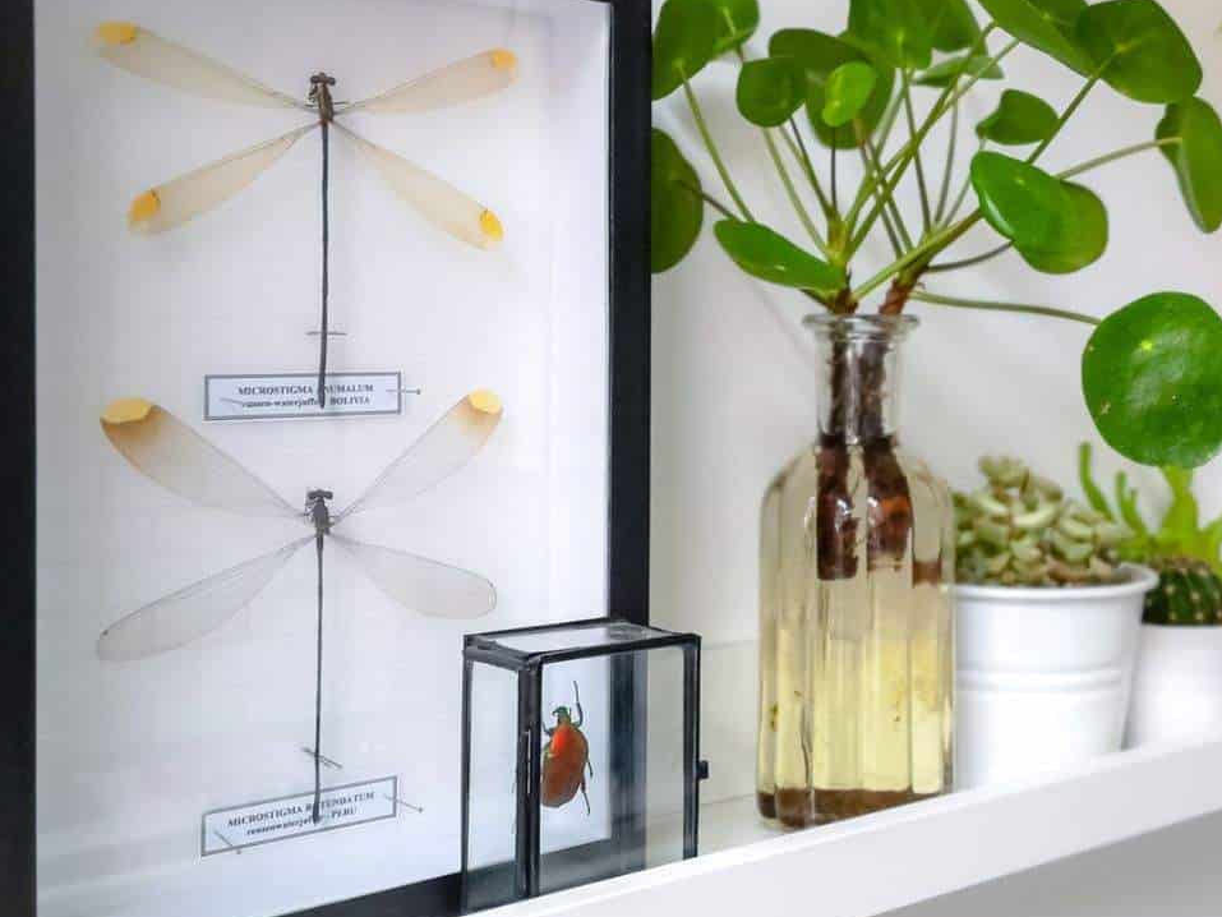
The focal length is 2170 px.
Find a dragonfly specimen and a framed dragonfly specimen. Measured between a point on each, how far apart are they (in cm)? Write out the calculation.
Dragonfly specimen: pixel (256, 498), depth ≈ 61.1 cm
Framed dragonfly specimen: pixel (324, 115), depth ≈ 62.3 cm
Gap across the image ≈ 11.1 cm
Depth gap = 62.3 − 61.1 = 1.2 cm
Straight-line distance = √(gap across the image² + depth gap²) = √(11.1² + 1.2²) = 11.2 cm
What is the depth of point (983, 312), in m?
0.864
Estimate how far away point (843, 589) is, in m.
0.689
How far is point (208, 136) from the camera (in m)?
0.604
